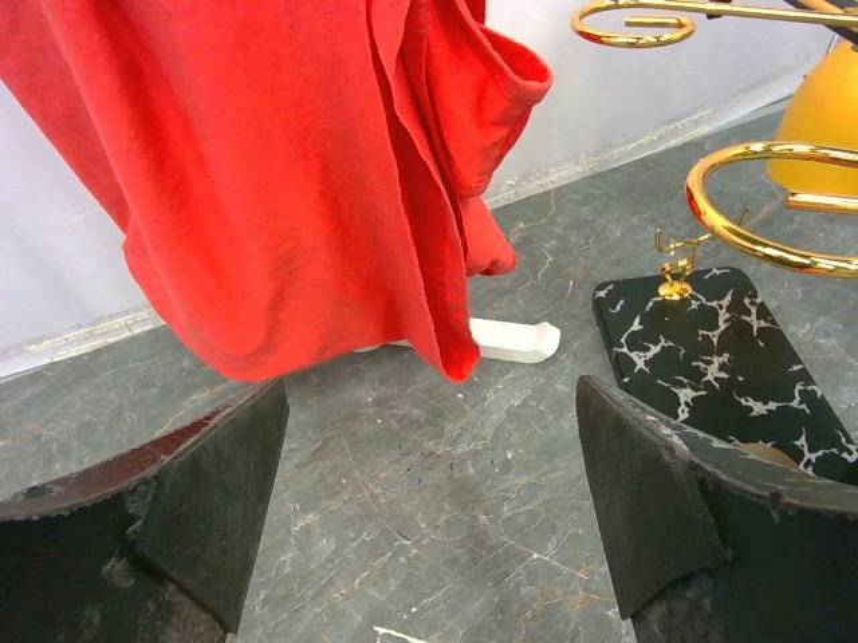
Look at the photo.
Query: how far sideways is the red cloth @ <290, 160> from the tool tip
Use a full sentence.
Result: Taken left-right from the claw, the red cloth @ <290, 160> is located 7.7 centimeters left.
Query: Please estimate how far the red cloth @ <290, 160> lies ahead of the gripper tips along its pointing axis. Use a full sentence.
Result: In the pointing direction, the distance still to close between the jaws and the red cloth @ <290, 160> is 17.0 centimeters.
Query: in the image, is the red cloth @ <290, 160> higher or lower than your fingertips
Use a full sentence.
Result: In the image, the red cloth @ <290, 160> appears higher than the fingertips.
